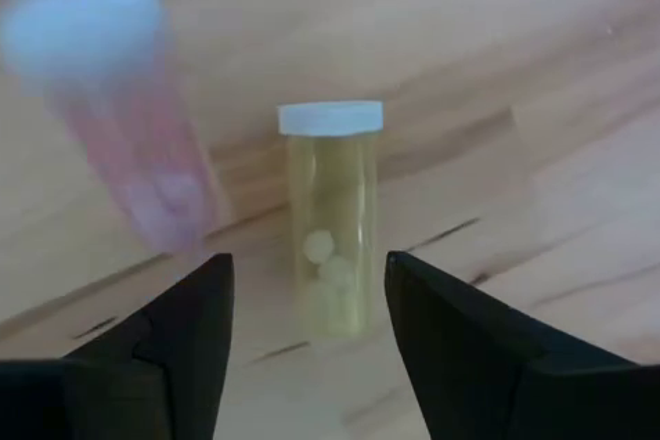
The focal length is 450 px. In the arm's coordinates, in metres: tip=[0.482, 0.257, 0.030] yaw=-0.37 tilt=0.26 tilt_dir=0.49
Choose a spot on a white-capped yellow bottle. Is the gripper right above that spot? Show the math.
White-capped yellow bottle: at (330, 129)
Going straight down, the gripper lands at: (288, 246)
Error right in the picture ≈ 0.007 m
Error up in the picture ≈ 0.036 m
Picture right, in the arm's axes = (cos(yaw), sin(yaw)) = (cos(-0.37), sin(-0.37)) = (0.932, -0.362)
Picture up, in the arm's axes = (-sin(yaw), cos(yaw)) = (0.362, 0.932)
Move = error right · picture right + error up · picture up = 0.007 · (0.932, -0.362) + 0.036 · (0.362, 0.932) = (0.020, 0.031) m
Target = tip + move = (0.482, 0.257) + (0.020, 0.031) = (0.502, 0.288) m
Length of the move = √(0.020² + 0.031²) = 0.037 m
Lined up (within 0.02 m)? 0.037 ≥ 0.02, so no
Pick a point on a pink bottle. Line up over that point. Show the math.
Pink bottle: at (80, 24)
Going straight down, the gripper lands at: (288, 246)
Error right in the picture ≈ -0.054 m
Error up in the picture ≈ 0.063 m
Picture right, in the arm's axes = (cos(yaw), sin(yaw)) = (cos(-0.37), sin(-0.37)) = (0.932, -0.362)
Picture up, in the arm's axes = (-sin(yaw), cos(yaw)) = (0.362, 0.932)
Move = error right · picture right + error up · picture up = -0.054 · (0.932, -0.362) + 0.063 · (0.362, 0.932) = (-0.028, 0.078) m
Target = tip + move = (0.482, 0.257) + (-0.028, 0.078) = (0.454, 0.335) m
Length of the move = √((-0.028)² + 0.078²) = 0.083 m
Lined up before the move (within 0.02 m)? 0.083 ≥ 0.02, so no
